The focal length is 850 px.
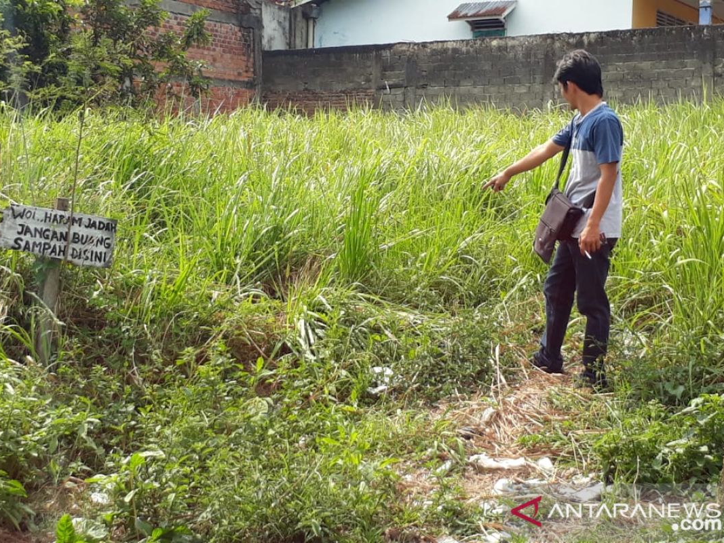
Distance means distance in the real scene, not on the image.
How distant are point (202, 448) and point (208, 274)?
1591 millimetres

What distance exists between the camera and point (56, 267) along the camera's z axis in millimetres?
3642

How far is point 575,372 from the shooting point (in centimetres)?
428

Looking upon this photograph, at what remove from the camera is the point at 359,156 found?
21.2ft

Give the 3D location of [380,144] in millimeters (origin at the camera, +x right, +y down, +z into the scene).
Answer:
(156, -1041, 6997)

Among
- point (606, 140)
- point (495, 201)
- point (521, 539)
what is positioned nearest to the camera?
point (521, 539)

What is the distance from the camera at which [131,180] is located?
5127 millimetres

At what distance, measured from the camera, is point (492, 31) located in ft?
58.0

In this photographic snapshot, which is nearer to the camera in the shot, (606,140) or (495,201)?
(606,140)

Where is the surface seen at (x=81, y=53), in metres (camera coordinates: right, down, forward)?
(-1.42, -1.10, 4.30)

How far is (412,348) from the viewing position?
4.26m

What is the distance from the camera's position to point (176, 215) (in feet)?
16.0

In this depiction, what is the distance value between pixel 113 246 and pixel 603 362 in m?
2.28

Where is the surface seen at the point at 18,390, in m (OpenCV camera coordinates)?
(-1.28, 0.44, 3.17)

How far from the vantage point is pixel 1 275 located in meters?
3.88

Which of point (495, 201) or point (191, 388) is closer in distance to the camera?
point (191, 388)

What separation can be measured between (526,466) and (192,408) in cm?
135

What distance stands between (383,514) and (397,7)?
16883 millimetres

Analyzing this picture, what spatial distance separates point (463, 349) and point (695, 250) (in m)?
1.30

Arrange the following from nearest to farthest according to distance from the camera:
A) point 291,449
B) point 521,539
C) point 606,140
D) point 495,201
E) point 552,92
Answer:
point 521,539
point 291,449
point 606,140
point 495,201
point 552,92

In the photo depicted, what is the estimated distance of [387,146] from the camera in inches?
278

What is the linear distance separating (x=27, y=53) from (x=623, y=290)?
6905 mm

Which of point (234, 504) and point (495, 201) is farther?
point (495, 201)
